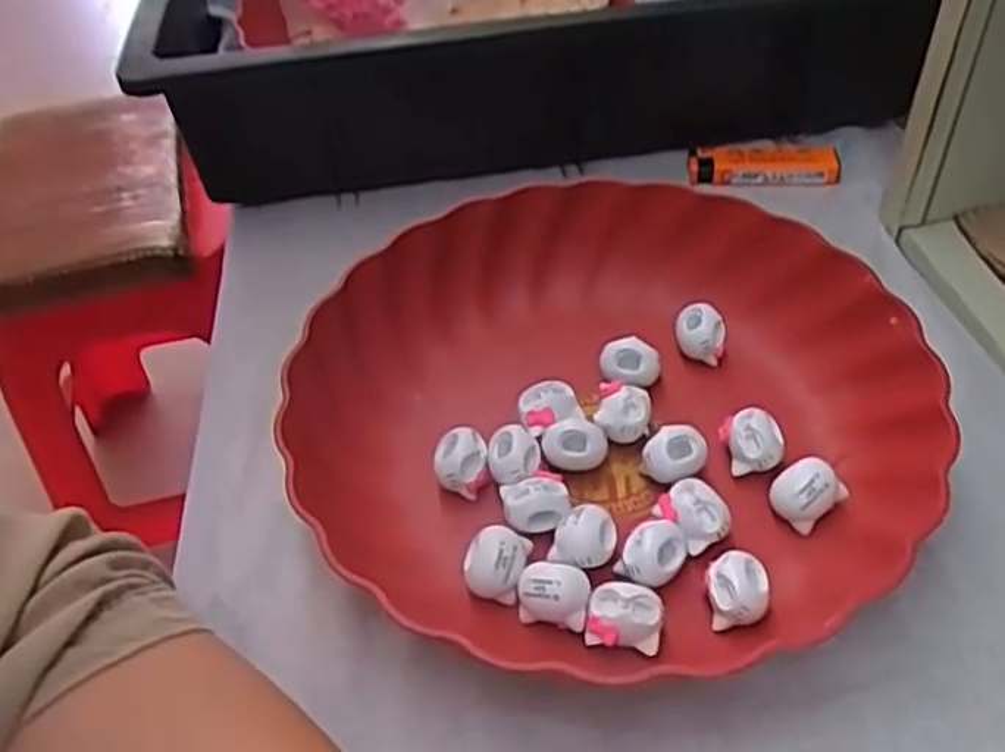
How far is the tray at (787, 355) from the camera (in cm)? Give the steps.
Edges: (274, 427), (959, 427)
Physical size ≈ 28.0 cm
Apparent size = 959 − 274 = 685 px
Focal length ≈ 920 px
Depth = focal length × physical size / apparent size = 920 × 28.0 / 685 = 37.6 cm
